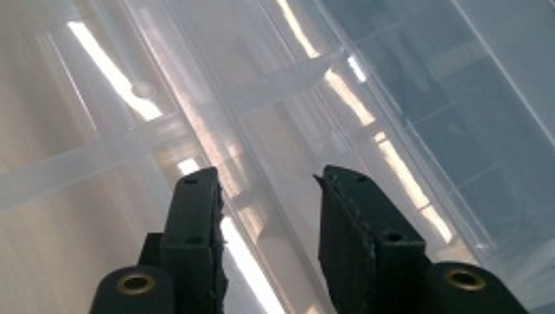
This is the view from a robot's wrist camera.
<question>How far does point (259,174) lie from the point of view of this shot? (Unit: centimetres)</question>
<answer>31.1</answer>
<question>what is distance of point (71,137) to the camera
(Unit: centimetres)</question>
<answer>27.4</answer>
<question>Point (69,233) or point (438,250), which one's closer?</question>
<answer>point (69,233)</answer>
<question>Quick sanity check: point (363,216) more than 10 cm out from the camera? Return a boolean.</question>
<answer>false</answer>
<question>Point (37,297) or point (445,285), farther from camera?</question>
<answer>point (37,297)</answer>
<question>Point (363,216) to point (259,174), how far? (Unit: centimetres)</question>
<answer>22.7</answer>
